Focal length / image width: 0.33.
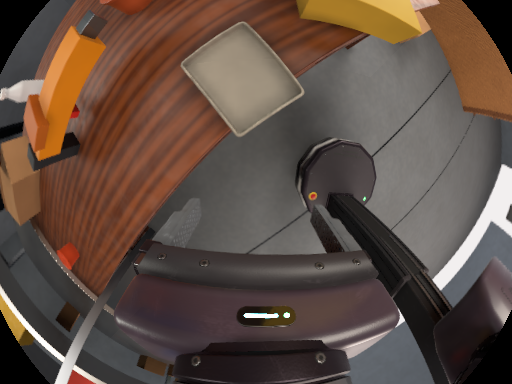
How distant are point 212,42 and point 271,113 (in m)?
0.172

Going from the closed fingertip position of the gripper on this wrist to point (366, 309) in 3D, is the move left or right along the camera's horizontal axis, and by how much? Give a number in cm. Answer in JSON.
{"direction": "right", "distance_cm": 3.9}

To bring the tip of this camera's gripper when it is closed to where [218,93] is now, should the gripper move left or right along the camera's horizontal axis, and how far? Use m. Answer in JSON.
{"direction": "left", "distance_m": 0.065}

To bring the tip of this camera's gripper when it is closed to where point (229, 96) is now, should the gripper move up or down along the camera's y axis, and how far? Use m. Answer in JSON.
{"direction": "up", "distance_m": 0.181}

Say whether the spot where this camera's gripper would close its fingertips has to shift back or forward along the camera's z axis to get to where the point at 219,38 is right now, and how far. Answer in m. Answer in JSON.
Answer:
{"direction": "forward", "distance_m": 0.042}

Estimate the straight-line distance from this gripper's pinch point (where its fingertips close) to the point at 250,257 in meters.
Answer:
0.092

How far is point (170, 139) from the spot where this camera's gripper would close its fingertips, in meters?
0.237

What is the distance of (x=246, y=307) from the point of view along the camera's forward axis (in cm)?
4.7

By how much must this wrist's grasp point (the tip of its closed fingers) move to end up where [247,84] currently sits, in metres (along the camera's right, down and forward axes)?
(-0.015, -0.200, 0.085)

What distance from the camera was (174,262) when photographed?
6.3 cm

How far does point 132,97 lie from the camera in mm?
246

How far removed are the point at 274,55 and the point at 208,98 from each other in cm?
13.3

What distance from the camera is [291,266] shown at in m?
0.067

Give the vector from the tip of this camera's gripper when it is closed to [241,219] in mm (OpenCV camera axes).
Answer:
(-111, 191, 1114)

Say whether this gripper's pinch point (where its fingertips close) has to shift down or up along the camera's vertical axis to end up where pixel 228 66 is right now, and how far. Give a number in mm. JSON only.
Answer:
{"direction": "up", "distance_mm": 234}

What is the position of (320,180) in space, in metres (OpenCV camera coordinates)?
(0.356, -0.063, 0.889)

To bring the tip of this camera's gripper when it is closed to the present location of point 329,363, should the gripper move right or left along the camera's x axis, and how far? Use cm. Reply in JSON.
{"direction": "right", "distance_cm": 1.8}

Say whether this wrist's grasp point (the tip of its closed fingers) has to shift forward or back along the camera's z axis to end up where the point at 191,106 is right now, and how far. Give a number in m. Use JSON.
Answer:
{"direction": "forward", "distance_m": 0.101}

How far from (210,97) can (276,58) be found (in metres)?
0.130

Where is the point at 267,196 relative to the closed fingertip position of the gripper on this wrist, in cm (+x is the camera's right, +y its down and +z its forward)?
(8.1, 1.4, 104.3)
